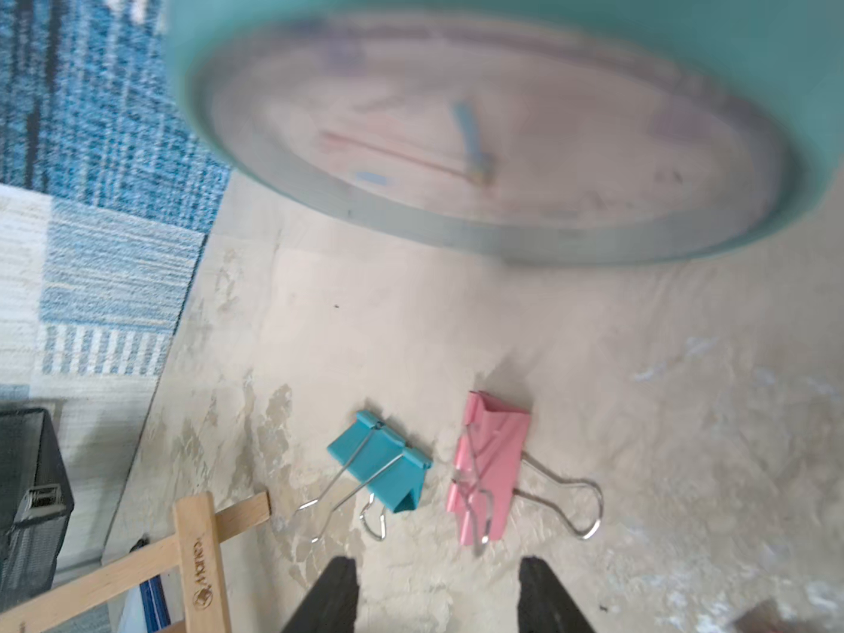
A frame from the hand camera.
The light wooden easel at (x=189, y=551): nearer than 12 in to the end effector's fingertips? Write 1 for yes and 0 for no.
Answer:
1
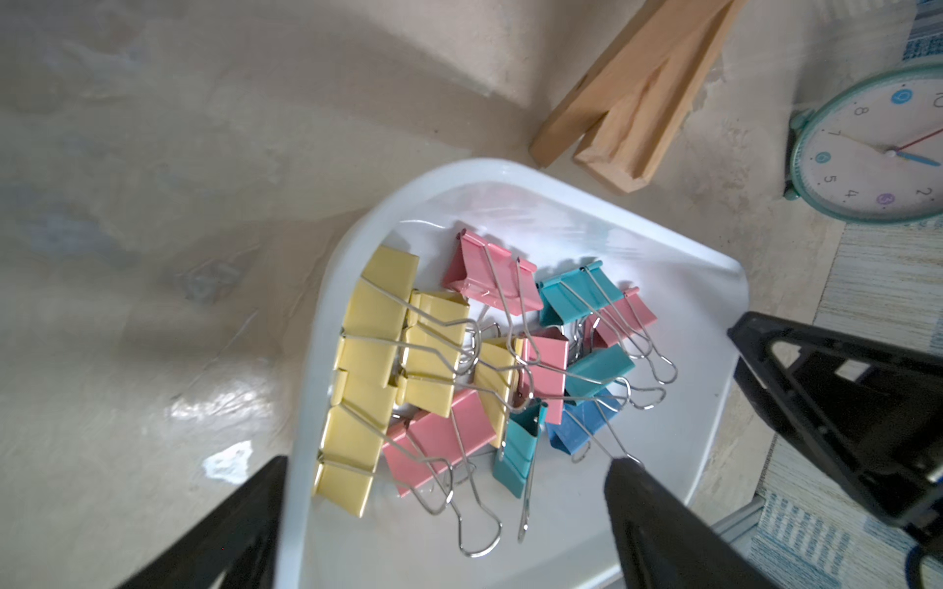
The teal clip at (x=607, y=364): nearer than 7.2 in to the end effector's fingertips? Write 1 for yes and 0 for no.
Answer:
1
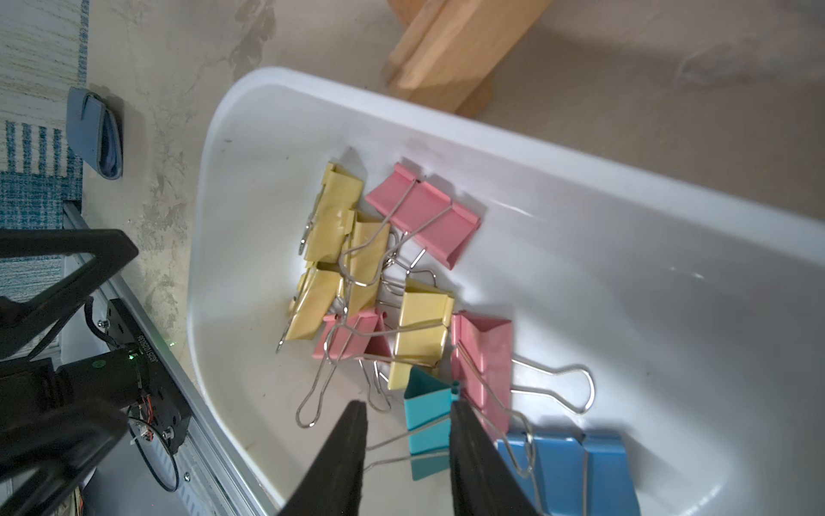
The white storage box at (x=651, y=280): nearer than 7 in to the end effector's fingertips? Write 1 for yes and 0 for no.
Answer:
1
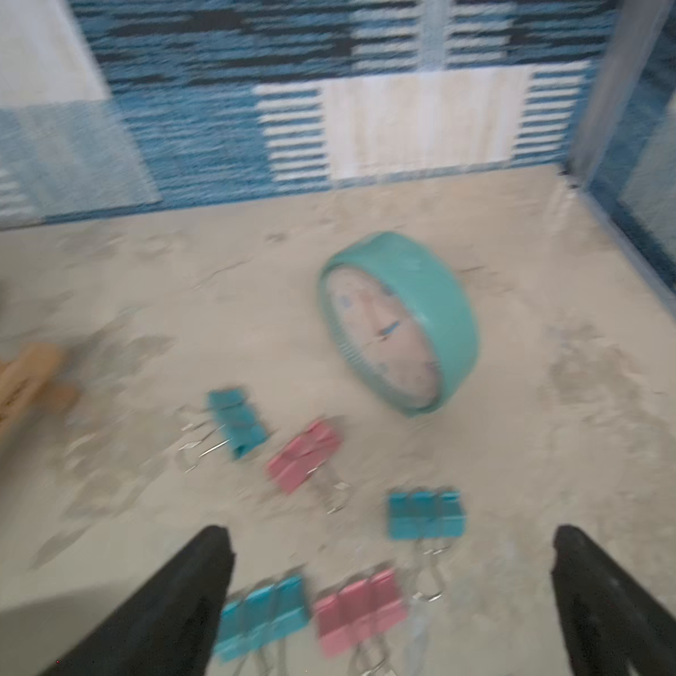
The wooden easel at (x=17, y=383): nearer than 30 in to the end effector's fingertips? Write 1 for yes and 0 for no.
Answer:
1
